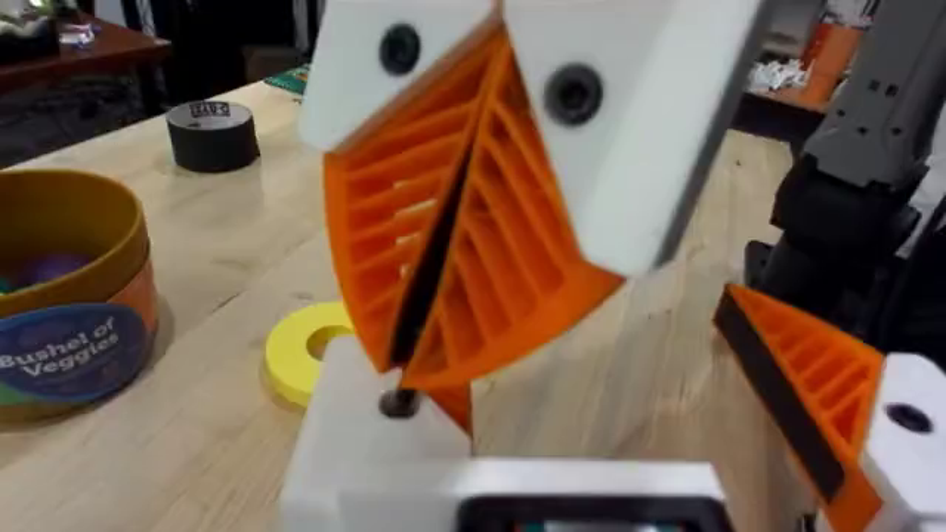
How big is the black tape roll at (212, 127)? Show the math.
Physical size ~ 8.2 cm
Opposite edges: (171, 144), (252, 128)
Size in the image = sqrt((252 - 171)**2 + (144 - 128)**2) = 83 px
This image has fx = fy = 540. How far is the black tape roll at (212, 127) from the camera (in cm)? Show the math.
Depth = focal length * physical size / size in the image = 540 * 8.2 / 83 = 53.3 cm
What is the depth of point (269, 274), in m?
0.448
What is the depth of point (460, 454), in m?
0.122
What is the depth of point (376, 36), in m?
0.131
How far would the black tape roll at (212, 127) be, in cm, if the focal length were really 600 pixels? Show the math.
Depth = focal length * physical size / size in the image = 600 * 8.2 / 83 = 59.3 cm
